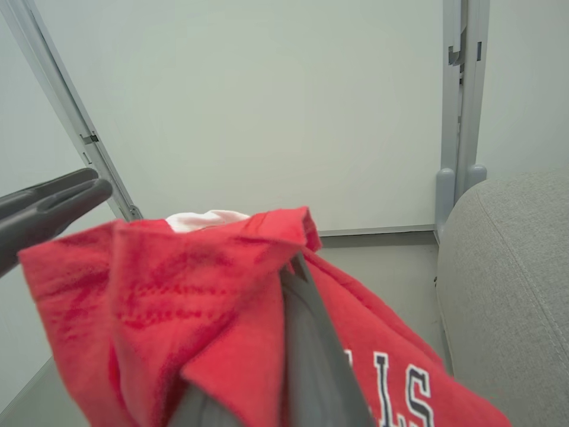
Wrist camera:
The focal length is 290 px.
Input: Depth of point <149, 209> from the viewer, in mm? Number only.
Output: 993
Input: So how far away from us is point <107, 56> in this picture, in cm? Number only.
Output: 73.6
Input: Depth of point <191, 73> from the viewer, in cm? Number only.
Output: 72.2
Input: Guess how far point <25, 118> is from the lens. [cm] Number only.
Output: 63.9
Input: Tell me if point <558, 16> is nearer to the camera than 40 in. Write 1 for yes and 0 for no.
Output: 1
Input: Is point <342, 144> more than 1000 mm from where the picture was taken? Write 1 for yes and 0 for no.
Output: 0
